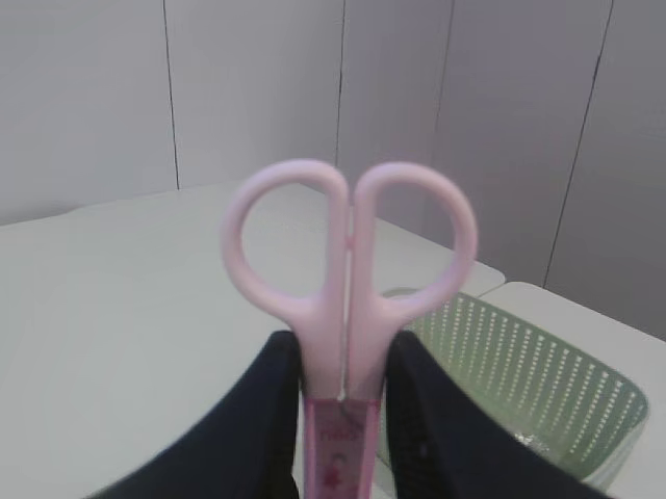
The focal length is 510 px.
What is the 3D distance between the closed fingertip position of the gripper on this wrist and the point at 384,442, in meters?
0.311

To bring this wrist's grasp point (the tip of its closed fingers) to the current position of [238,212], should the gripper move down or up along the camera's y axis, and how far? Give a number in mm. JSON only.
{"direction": "up", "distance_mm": 36}

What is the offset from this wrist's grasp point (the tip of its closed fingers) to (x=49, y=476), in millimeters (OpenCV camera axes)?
(-217, 153, 270)

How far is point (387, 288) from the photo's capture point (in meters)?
0.684

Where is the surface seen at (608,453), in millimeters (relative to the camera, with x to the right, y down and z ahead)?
(200, 162, 376)

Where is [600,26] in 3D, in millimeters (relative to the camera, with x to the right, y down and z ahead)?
(542, -419, 1049)

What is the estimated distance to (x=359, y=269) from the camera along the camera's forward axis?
0.109 m

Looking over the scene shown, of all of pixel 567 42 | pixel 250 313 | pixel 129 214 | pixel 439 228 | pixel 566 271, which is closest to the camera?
pixel 250 313

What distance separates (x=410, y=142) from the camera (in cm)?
134.2

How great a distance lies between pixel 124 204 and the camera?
0.907 metres

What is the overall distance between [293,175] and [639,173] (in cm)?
114.7

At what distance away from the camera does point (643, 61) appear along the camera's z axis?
3.304 ft

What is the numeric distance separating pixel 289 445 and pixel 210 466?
0.127 ft

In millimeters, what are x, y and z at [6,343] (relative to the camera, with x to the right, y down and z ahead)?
(-340, 116, 537)

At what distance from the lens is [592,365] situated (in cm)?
40.7

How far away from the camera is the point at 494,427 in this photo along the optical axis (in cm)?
7.9

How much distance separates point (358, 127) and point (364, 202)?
1128 mm

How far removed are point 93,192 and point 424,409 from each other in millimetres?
901

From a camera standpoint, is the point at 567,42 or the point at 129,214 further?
the point at 567,42

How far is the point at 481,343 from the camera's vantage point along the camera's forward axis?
48.3cm

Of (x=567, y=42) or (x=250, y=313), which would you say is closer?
(x=250, y=313)

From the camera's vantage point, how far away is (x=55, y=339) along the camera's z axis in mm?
547

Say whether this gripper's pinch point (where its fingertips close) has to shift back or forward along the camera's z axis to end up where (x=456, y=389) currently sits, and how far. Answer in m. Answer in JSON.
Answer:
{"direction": "back", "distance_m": 0.030}

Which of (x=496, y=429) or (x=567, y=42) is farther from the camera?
(x=567, y=42)

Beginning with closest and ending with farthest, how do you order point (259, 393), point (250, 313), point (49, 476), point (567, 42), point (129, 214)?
point (259, 393)
point (49, 476)
point (250, 313)
point (129, 214)
point (567, 42)

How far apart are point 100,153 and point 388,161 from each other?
699mm

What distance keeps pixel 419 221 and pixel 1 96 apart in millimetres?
1039
